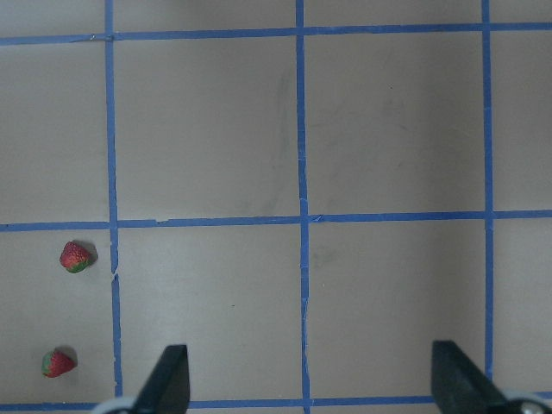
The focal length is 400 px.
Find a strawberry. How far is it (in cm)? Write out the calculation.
Position in the image: (75, 258)
Edge pixels: (64, 248), (84, 268)
Size in pixels = √((84 − 64)² + (268 − 248)²) = 28 px
Actual size ≈ 3.5 cm
Depth = focal length × actual size / size in pixels = 400 × 3.5 / 28 = 50.0 cm
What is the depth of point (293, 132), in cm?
50.7
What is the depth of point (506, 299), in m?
0.512
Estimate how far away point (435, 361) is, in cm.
14.1
